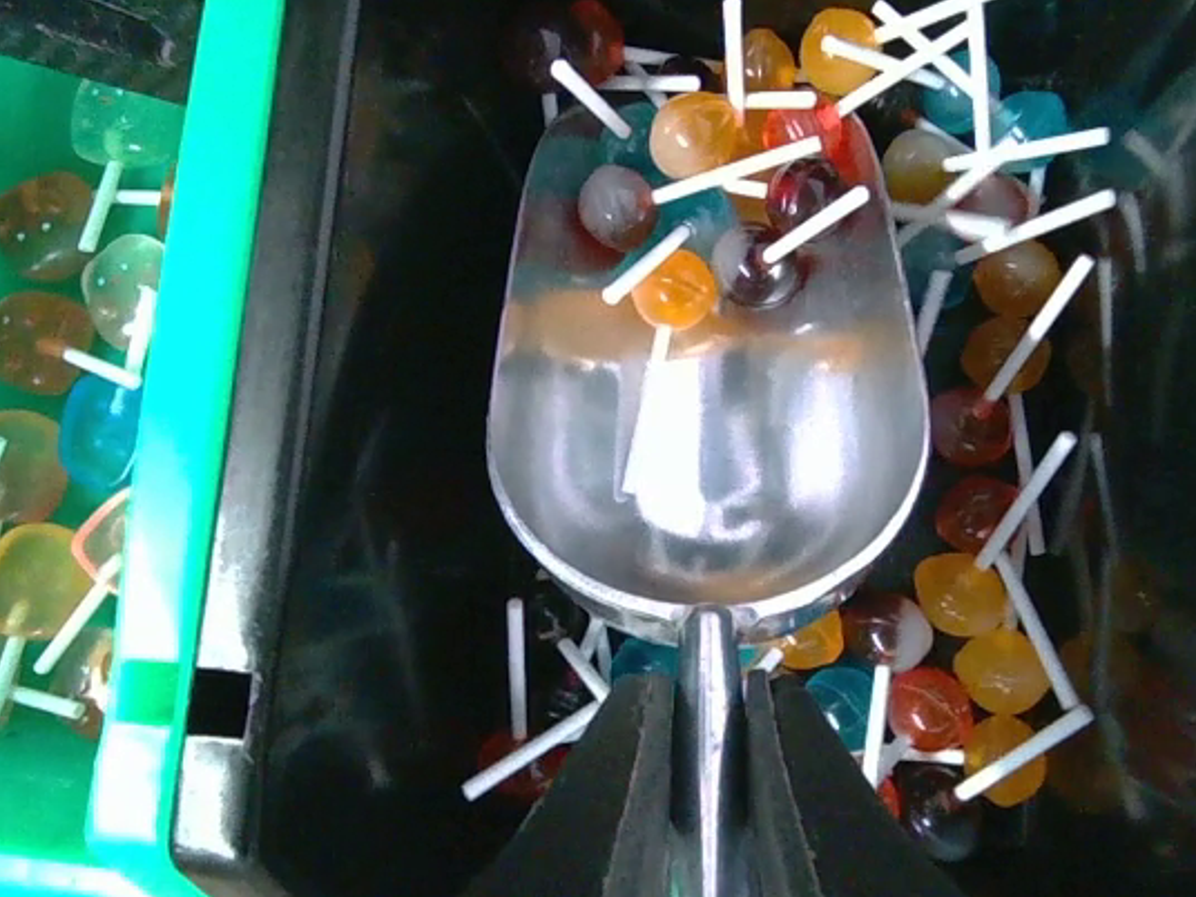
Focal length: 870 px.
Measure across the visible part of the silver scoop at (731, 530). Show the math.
Physical span ≈ 4.7 cm
Edges: (509, 524), (892, 536)
Span in pixels = √((892 - 509)² + (536 - 524)²) = 383 px
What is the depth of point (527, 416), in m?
0.12
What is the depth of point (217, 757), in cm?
9.3
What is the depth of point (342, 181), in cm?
10.1
